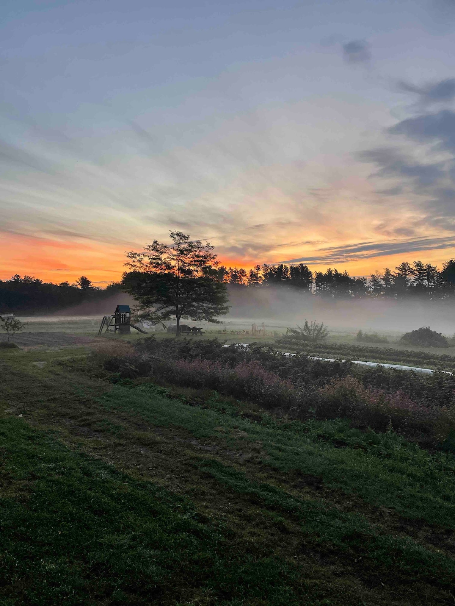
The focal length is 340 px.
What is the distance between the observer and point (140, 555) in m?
4.02

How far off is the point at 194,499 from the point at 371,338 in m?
28.9

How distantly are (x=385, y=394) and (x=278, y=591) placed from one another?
7945 mm

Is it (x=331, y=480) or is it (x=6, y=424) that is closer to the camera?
(x=331, y=480)

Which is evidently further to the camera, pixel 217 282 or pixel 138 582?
pixel 217 282

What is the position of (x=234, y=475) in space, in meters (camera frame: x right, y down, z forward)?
(0.13, 3.09, 6.07)

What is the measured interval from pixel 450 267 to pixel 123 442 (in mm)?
88499

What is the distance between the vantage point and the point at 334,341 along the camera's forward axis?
2956 cm

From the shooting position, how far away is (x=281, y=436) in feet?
26.6

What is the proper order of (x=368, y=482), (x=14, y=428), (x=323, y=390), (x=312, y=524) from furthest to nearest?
(x=323, y=390) > (x=14, y=428) > (x=368, y=482) > (x=312, y=524)

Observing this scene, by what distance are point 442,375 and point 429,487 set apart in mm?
6757

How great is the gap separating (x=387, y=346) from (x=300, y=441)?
2201 cm

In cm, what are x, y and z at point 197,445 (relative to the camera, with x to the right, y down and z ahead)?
(-66, 312, 742)

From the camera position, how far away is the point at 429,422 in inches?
328

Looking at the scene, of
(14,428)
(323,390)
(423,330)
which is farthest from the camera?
(423,330)

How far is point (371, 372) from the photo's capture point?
12484 millimetres

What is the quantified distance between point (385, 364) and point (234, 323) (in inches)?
1618

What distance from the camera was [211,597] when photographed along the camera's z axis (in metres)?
3.53

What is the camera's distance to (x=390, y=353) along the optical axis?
70.1ft

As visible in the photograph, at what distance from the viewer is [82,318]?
60.4 m

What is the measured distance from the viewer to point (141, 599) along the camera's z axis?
3.48 metres

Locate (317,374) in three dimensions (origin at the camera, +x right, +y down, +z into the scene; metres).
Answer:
(3.42, 2.73, 12.91)

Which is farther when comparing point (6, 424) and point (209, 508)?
point (6, 424)
